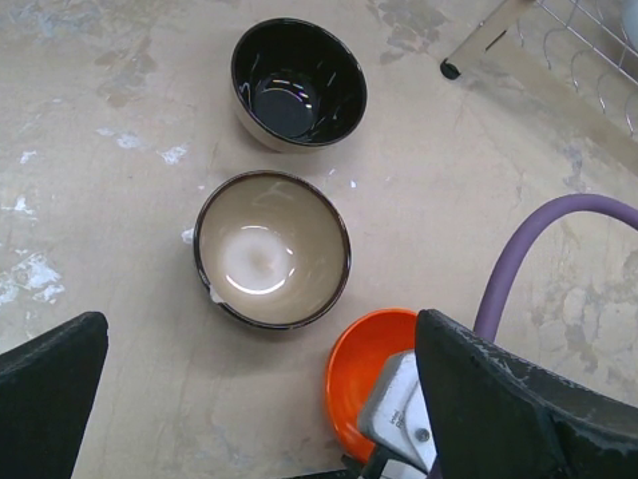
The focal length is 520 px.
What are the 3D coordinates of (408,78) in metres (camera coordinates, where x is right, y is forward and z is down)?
(0.090, 0.527, -0.162)

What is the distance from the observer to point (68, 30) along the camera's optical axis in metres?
0.405

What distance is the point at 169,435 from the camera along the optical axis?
0.350 meters

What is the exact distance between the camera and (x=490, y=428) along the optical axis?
9.3 cm

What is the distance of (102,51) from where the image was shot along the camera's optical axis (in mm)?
411

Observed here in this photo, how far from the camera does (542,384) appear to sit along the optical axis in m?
0.090

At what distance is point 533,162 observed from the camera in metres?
0.558

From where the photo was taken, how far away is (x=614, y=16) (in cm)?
69.5

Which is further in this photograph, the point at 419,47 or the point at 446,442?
the point at 419,47

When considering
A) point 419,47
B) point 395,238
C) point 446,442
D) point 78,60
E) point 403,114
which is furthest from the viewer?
point 419,47

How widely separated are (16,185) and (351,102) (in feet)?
0.861

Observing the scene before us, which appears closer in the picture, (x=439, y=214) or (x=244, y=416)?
(x=244, y=416)

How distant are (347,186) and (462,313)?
152 millimetres

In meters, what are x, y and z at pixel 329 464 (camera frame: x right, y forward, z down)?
(0.008, 0.387, 0.167)

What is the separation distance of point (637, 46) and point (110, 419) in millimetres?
667

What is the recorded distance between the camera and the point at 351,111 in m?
0.424

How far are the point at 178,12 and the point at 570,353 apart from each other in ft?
1.564

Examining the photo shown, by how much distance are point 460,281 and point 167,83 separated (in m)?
0.309

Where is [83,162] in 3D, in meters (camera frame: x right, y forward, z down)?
(-0.177, 0.380, -0.058)

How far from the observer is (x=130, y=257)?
37.3 cm

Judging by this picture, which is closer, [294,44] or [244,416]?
[244,416]

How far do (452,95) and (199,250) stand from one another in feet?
1.106

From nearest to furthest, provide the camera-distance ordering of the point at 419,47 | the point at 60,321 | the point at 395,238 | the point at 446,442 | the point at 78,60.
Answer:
the point at 446,442 → the point at 60,321 → the point at 78,60 → the point at 395,238 → the point at 419,47
